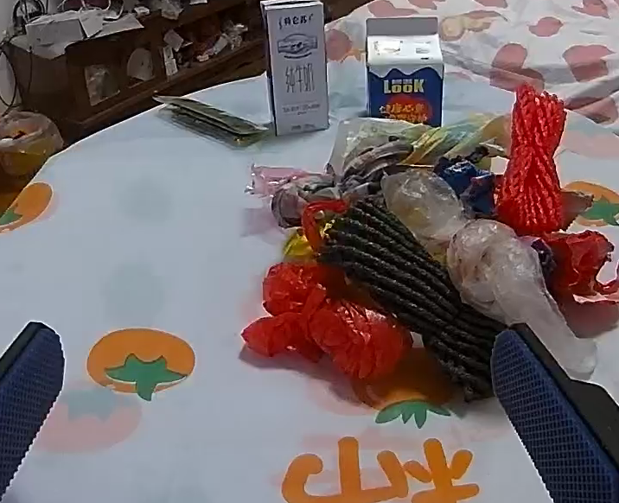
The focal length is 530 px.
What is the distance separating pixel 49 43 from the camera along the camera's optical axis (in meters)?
1.62

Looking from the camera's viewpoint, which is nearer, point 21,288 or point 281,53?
point 21,288

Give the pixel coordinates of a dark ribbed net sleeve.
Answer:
(406, 296)

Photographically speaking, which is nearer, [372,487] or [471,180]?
[372,487]

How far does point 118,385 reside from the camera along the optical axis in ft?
0.92

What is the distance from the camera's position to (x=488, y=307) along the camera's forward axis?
0.837ft

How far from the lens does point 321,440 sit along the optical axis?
9.97 inches

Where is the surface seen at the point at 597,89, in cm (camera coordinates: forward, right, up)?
(82.3, 52.1, 27.1)

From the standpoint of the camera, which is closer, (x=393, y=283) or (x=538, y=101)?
(x=393, y=283)

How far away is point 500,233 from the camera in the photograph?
0.847 feet

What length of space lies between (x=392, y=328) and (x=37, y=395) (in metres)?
0.20

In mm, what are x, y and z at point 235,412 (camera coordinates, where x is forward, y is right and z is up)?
(268, -37, -85)

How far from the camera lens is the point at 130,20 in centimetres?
174.8

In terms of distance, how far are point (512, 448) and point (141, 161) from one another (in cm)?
39.6

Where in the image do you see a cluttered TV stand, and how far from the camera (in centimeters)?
(147, 28), 186.3 centimeters

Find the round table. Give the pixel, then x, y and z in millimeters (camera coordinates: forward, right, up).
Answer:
(138, 477), at (234, -80, -112)

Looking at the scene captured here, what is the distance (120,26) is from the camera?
5.614ft

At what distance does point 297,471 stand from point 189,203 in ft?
0.83

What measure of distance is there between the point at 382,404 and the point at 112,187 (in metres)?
0.30

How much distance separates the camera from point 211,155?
1.592 ft
